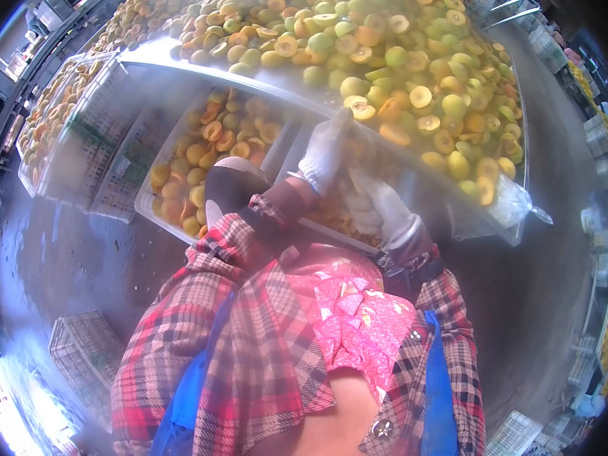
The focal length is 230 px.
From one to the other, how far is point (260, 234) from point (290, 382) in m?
0.224

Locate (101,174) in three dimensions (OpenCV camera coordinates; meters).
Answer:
(-0.776, -0.214, 0.626)

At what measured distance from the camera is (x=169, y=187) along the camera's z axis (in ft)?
2.098

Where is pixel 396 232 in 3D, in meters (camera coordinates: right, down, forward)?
(0.148, 0.006, 0.354)

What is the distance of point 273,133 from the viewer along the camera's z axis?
0.652 meters

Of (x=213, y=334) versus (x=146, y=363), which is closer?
(x=146, y=363)

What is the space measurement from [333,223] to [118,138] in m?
0.871

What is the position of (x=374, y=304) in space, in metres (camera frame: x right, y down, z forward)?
(0.092, 0.099, 0.283)

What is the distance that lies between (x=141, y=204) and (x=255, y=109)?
48.1cm

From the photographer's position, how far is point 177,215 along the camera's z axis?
25.56 inches

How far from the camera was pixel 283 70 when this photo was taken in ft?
1.700

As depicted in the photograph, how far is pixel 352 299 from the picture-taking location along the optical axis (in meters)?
0.279

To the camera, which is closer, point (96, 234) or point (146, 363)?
point (146, 363)

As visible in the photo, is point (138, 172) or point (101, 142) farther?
point (138, 172)

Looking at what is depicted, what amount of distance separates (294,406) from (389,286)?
0.817 feet

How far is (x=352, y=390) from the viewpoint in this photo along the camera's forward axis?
16.5 centimetres

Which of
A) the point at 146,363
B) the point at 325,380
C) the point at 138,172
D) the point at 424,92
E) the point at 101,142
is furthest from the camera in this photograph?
the point at 138,172

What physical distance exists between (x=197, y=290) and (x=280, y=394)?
15.0 cm

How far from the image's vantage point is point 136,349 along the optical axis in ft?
0.467

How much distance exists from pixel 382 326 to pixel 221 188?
36.8cm

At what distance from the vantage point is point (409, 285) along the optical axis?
12.65 inches

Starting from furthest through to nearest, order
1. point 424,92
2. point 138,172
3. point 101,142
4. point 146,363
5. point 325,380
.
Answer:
point 138,172
point 101,142
point 424,92
point 325,380
point 146,363

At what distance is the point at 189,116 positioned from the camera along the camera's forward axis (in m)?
0.652
